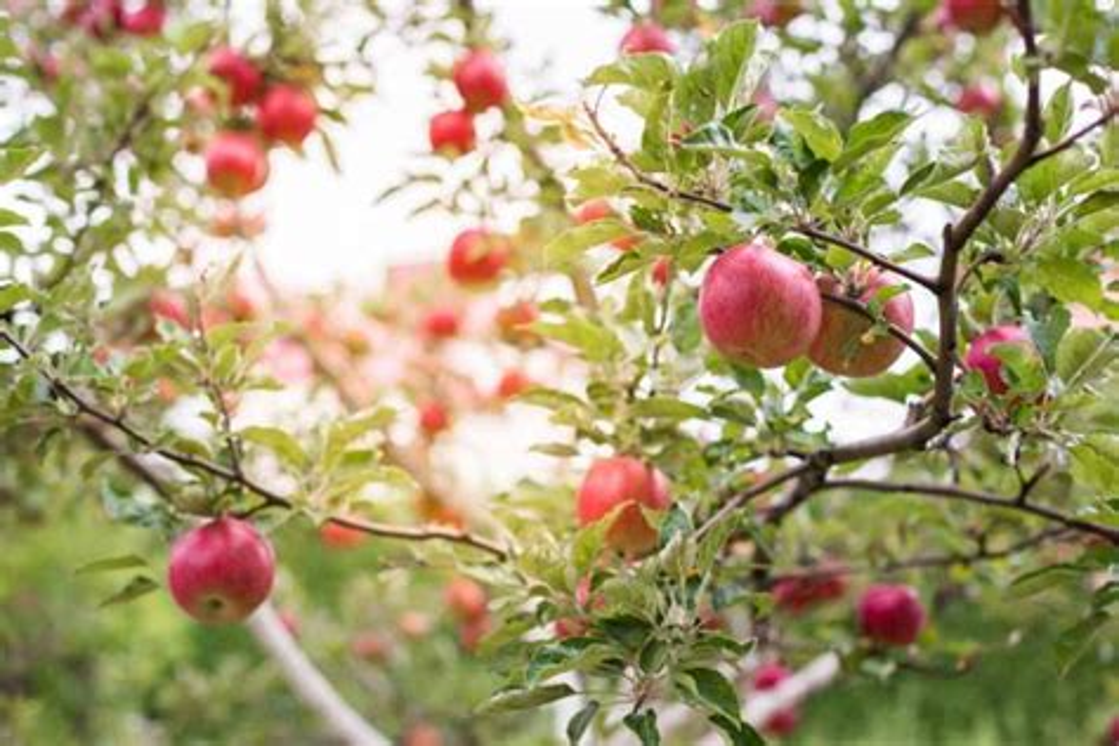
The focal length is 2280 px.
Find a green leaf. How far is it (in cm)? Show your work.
Position in the image: (525, 699)
Edge pixels: (478, 709), (574, 690)
Span in pixels = sqrt((574 - 478)**2 + (709 - 690)**2) = 98 px
True span ~ 6.0 cm
Depth = focal length * true span / span in pixels = 2280 * 6.0 / 98 = 139.6 cm
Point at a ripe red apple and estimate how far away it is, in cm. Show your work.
Position in the image: (758, 305)
Edge pixels: (716, 260), (803, 352)
Span in pixels = sqrt((803 - 716)**2 + (352 - 260)**2) = 127 px
True span ~ 7.4 cm
Depth = focal length * true span / span in pixels = 2280 * 7.4 / 127 = 132.9 cm
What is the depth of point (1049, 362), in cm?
138.1
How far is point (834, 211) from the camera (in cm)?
132.3
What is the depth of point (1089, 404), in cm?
136.9
